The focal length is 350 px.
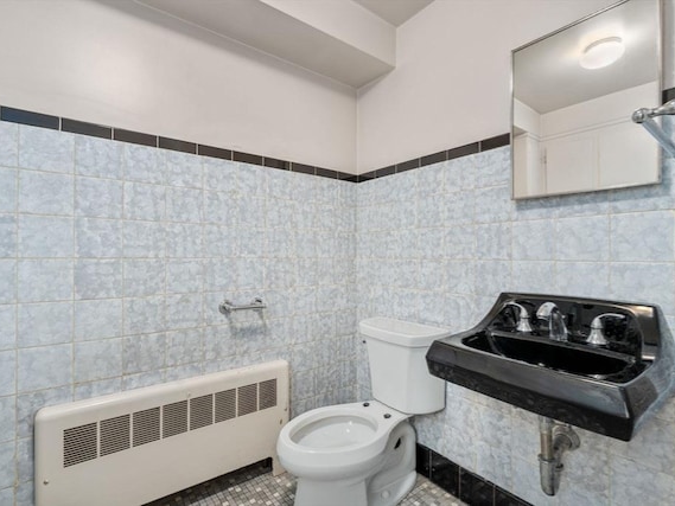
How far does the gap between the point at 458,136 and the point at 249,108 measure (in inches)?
41.2

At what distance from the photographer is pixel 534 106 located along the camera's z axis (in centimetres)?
140

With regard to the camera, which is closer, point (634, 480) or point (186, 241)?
point (634, 480)

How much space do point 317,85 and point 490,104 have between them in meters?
1.00

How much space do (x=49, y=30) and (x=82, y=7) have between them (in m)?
0.16

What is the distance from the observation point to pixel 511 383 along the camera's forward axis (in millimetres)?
956

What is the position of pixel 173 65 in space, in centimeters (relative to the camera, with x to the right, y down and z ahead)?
(-74, -84, 158)

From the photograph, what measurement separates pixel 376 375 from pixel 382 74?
1.68 meters

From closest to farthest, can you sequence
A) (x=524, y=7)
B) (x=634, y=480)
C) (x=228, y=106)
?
(x=634, y=480)
(x=524, y=7)
(x=228, y=106)

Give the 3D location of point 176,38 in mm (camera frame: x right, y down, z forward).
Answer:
(-730, -970, 1586)

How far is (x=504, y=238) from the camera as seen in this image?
58.2 inches

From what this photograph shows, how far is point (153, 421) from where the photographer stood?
1.46m

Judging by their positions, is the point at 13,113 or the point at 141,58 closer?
the point at 13,113

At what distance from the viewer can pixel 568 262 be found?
130 centimetres

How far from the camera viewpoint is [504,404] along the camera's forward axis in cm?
147

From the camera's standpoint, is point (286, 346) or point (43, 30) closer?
point (43, 30)

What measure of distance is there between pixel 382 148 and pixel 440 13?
0.70m

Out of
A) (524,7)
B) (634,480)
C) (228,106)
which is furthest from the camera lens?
(228,106)

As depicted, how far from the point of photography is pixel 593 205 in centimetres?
125

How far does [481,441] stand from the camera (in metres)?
1.55

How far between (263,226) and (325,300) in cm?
57

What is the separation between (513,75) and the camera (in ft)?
4.75

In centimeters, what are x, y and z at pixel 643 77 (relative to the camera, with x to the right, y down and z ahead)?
(97, -56, 114)
